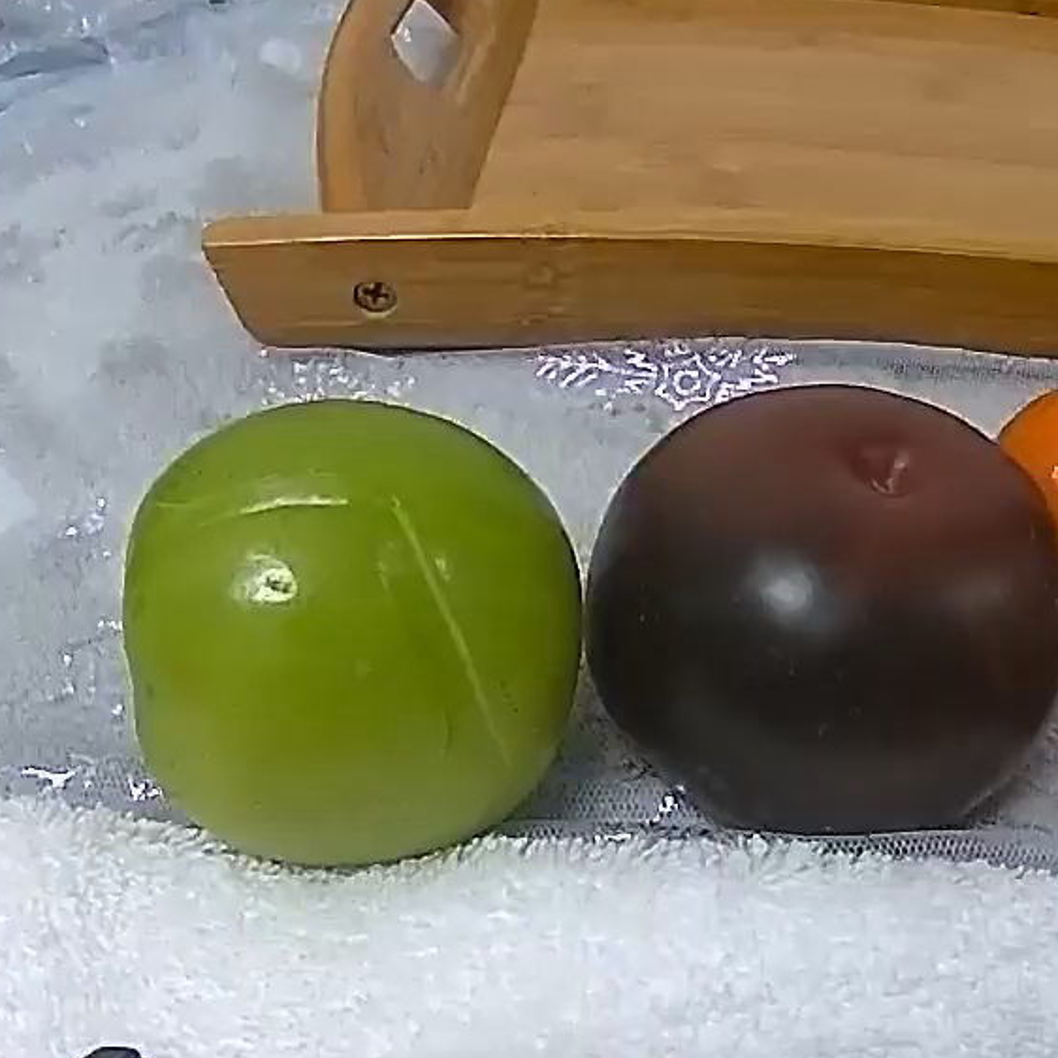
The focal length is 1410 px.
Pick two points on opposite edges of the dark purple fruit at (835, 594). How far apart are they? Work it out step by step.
Physical size ≈ 6.0 cm
Edge pixels: (835, 384), (835, 834)
Apparent size = 834 - 384 = 450 px
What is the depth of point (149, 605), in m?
0.15
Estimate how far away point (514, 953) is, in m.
0.16
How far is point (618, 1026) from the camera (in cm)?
14.9
